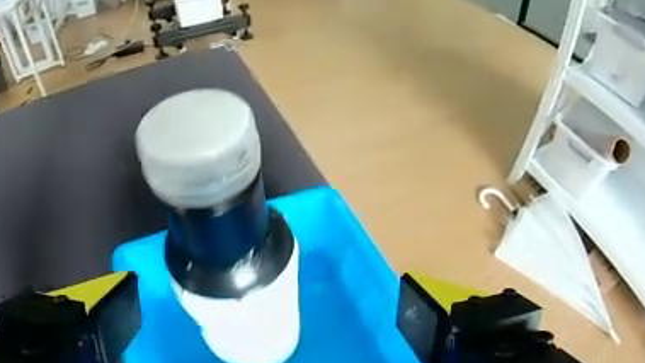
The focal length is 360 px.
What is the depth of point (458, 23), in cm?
261.9
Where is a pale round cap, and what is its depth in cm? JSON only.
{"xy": [196, 140], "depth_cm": 10.7}
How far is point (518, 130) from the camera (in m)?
1.595
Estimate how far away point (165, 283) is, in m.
0.263
